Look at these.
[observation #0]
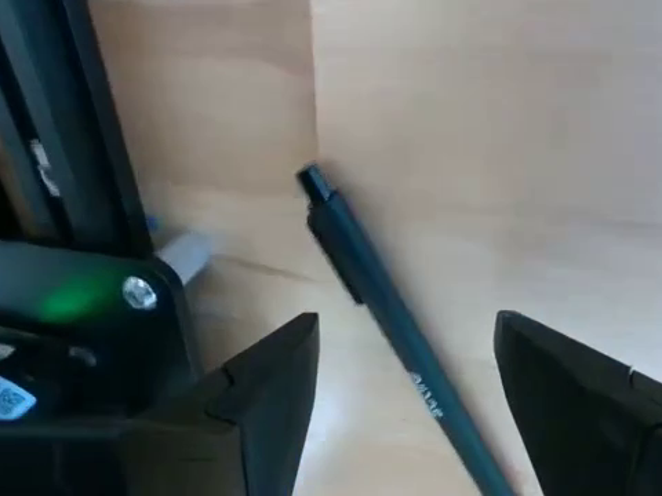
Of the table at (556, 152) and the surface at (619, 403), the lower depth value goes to the surface at (619, 403).
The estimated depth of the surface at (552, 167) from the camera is 9.6 centimetres.
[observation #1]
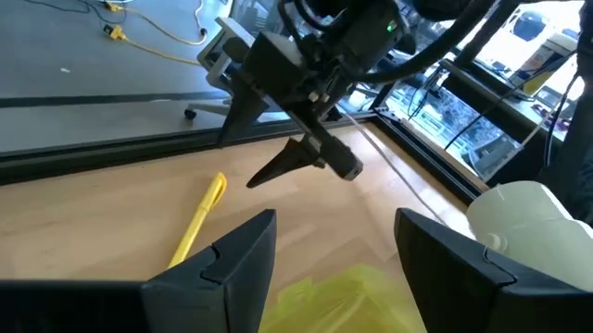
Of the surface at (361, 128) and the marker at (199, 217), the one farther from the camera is the surface at (361, 128).
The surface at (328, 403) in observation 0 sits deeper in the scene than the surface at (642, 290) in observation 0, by 5.5 centimetres.
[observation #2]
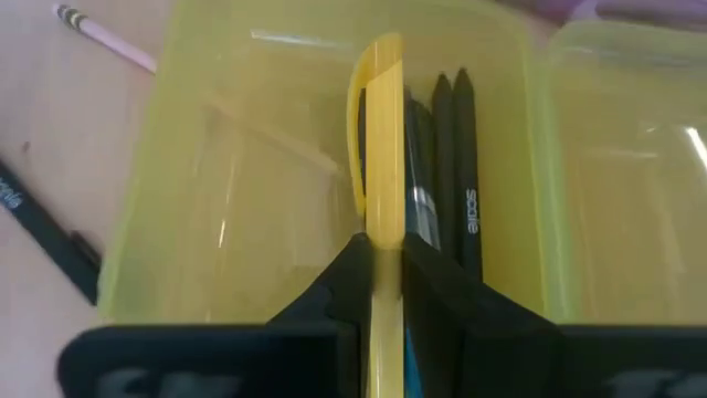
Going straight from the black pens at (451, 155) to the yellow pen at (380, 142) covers 6.4 centimetres.
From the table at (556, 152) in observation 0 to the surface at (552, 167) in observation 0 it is 0.4 centimetres.
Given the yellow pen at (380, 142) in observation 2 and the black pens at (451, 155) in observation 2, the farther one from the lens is the black pens.
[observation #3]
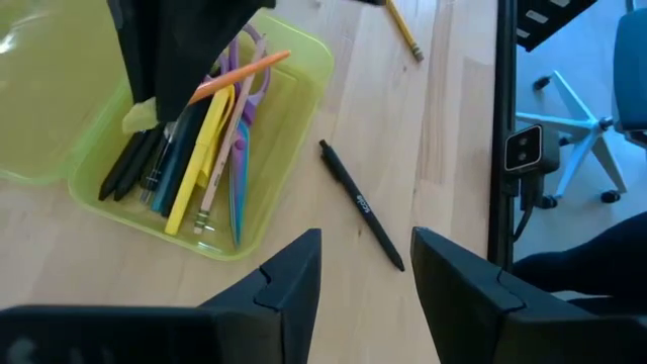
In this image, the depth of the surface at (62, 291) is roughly 23.0 centimetres.
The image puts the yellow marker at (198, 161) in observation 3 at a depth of 26.3 centimetres.
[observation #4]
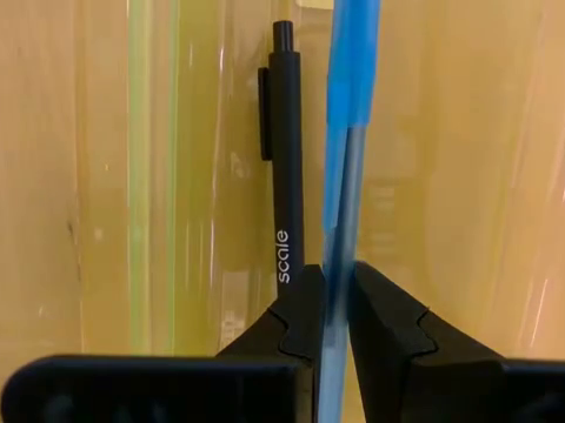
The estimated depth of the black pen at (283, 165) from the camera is 10.6 centimetres.
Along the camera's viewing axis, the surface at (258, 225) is 11.8 centimetres out.
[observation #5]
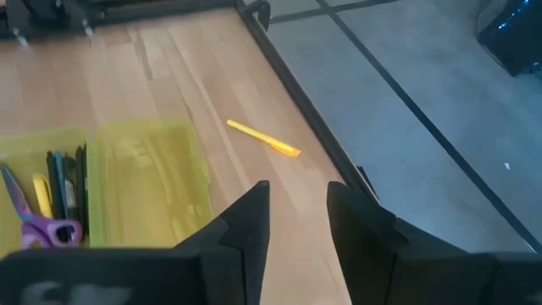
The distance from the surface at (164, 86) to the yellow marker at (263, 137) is 20.8 centimetres.
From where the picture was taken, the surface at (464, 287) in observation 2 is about 7.4 centimetres away.
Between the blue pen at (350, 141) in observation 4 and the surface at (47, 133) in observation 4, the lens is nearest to the blue pen at (350, 141) in observation 4.
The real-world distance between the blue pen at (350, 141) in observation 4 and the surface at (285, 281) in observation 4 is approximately 4.4 centimetres.
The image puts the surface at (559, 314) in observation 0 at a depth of 11.3 centimetres.
